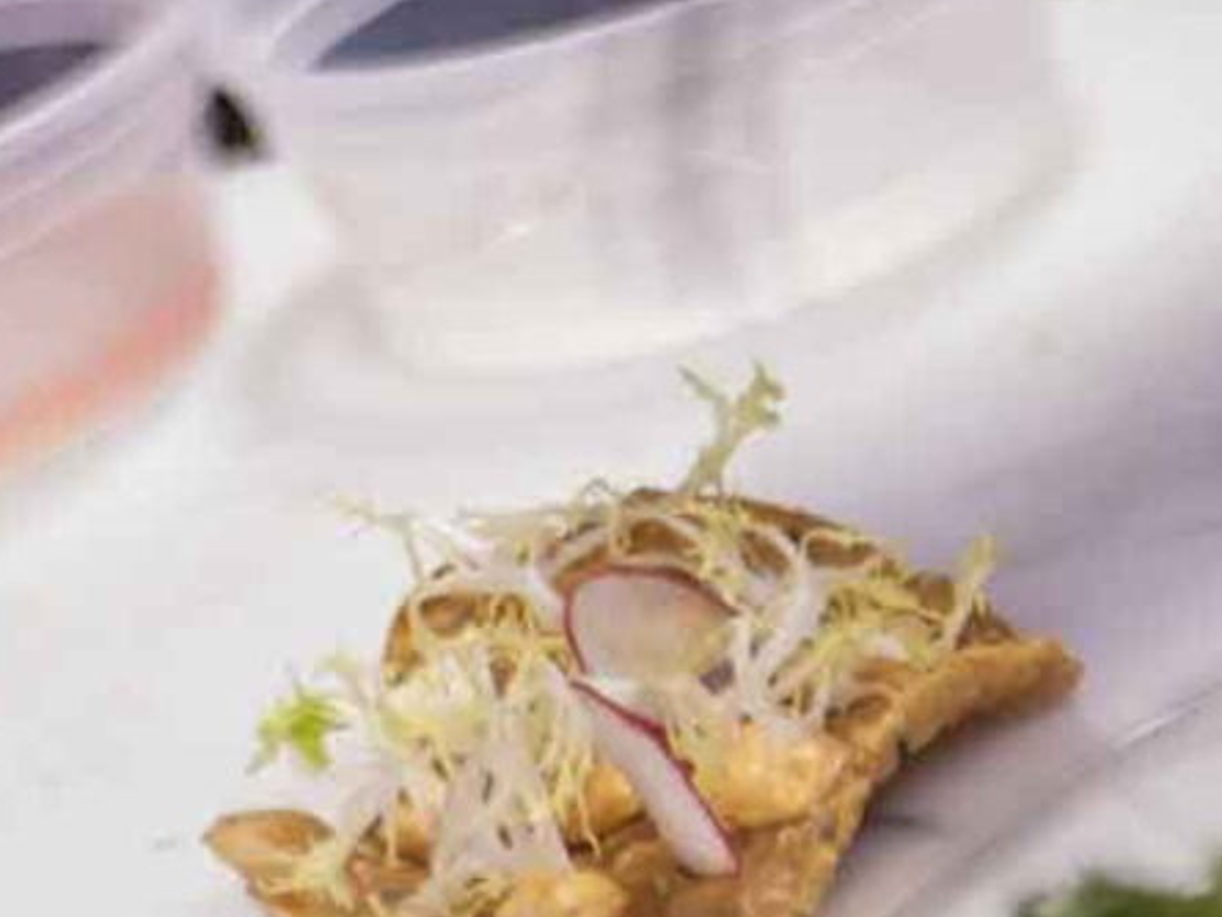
Looking at this photo, what's the depth of the crispy fried dough?
Answer:
~20.5 inches
the depth at the sliced radish at (656, 780)?
Answer:
~20.6 inches
Find the depth of the clear plastic container at (661, 61).
Answer:
~25.1 inches
Estimate the true distance between the sliced radish at (656, 780) and the crispy fried dough at (659, 904).
Answer:
~0.5 inches
